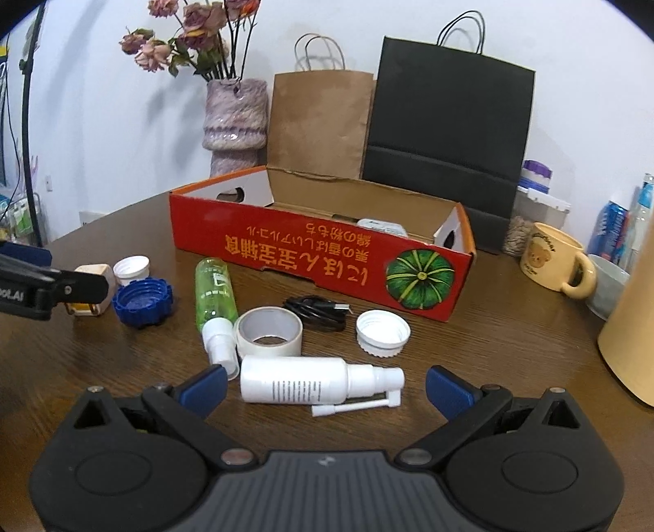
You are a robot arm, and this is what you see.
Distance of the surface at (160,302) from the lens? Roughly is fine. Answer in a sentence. That's 0.22 meters.
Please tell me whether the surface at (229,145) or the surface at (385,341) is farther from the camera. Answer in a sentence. That's the surface at (229,145).
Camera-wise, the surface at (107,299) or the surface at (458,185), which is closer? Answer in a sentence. The surface at (107,299) is closer.
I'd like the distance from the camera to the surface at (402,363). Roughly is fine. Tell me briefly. Approximately 0.22 meters.
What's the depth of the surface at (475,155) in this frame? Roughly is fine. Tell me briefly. Maybe 0.40 meters.
